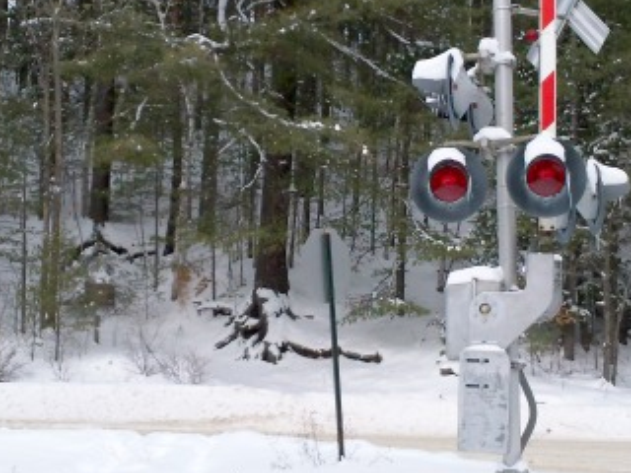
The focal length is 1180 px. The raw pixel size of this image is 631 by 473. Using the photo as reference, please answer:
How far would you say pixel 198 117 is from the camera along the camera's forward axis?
24.8 meters

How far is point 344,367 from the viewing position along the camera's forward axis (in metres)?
23.2

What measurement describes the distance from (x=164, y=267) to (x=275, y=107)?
8.36 m

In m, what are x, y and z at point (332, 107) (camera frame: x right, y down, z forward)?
(0.35, -2.69, 24.69)

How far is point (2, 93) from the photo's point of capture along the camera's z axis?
3860 cm

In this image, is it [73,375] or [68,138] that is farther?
[68,138]

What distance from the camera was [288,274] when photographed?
87.8 feet

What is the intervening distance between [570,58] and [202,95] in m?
6.97

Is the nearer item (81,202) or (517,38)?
(517,38)

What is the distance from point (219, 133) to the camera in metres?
26.2

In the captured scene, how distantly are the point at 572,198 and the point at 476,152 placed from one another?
146cm

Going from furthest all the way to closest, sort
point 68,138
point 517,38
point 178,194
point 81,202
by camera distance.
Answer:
point 81,202, point 68,138, point 178,194, point 517,38

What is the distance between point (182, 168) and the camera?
91.6ft

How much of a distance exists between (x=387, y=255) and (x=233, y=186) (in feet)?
16.8

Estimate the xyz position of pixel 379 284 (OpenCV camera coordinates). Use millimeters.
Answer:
(1379, 1039, 25476)

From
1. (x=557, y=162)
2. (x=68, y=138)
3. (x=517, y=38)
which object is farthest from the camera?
(x=68, y=138)

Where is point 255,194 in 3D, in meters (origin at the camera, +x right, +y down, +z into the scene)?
(-1.40, -0.99, 27.67)

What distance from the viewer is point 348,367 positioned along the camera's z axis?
23.3 metres

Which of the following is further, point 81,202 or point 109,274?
point 81,202

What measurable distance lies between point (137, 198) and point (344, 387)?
1277 cm

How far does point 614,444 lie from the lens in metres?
15.1

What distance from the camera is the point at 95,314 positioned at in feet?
78.9

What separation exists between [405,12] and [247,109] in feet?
11.4
